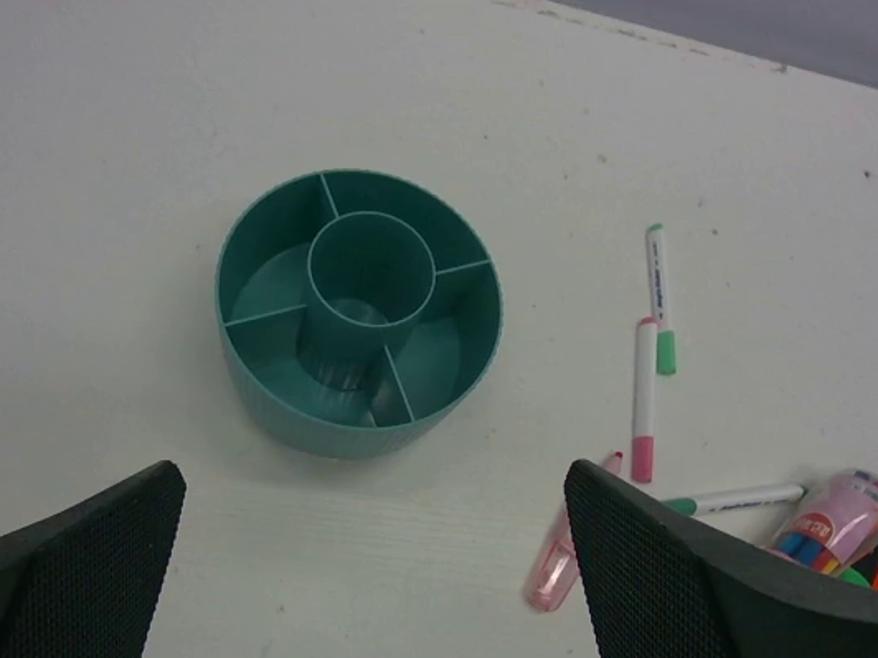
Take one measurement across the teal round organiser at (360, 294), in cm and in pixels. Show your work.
True size ~ 14.7 cm
Edges: (223, 338), (497, 284)
Size in pixels = sqrt((497 - 223)**2 + (338 - 284)**2) = 279 px
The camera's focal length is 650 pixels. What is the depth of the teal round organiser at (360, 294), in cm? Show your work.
Depth = focal length * true size / size in pixels = 650 * 14.7 / 279 = 34.2 cm
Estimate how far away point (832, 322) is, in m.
0.51
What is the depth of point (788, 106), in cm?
58.2
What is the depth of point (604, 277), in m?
0.48
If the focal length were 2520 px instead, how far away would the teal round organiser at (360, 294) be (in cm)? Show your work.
Depth = focal length * true size / size in pixels = 2520 * 14.7 / 279 = 132.8 cm
